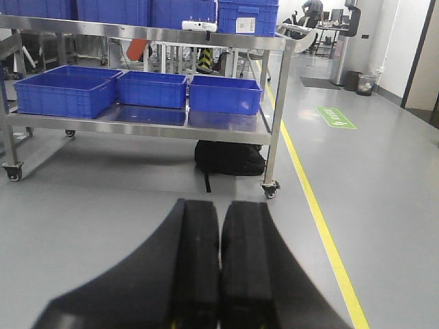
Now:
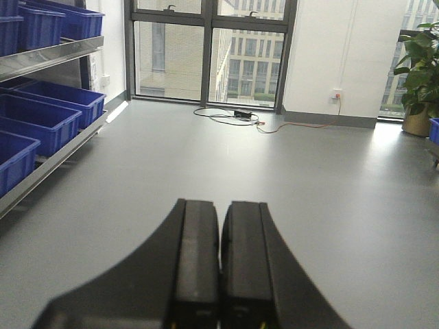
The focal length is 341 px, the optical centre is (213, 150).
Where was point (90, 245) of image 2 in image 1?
[62, 222]
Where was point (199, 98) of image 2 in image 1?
hidden
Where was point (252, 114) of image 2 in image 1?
hidden
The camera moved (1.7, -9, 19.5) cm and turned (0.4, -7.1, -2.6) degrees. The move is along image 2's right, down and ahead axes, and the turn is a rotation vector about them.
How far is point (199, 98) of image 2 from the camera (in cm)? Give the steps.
Same point in image 1: hidden, so can't triangulate
Estimated depth ≈ 369.2 cm
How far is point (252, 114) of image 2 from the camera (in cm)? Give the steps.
Same point in image 1: hidden, so can't triangulate
Estimated depth ≈ 334.0 cm
